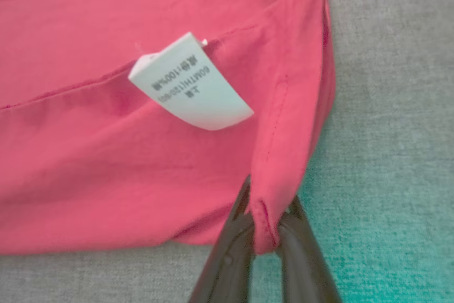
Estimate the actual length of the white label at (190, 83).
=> 3.5 centimeters
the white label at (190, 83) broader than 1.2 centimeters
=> yes
